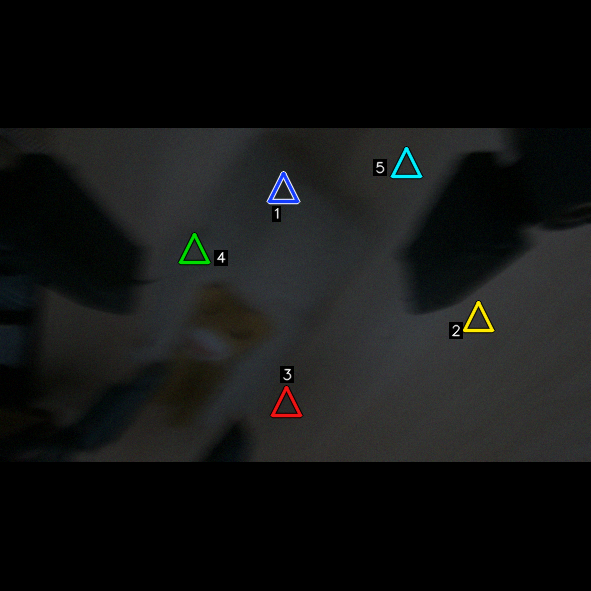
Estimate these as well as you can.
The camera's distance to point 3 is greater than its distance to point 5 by 3 inches.
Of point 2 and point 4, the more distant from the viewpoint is point 2.
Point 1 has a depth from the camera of 5 inches.
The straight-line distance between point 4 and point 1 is 2 inches.
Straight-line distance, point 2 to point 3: 6 inches.
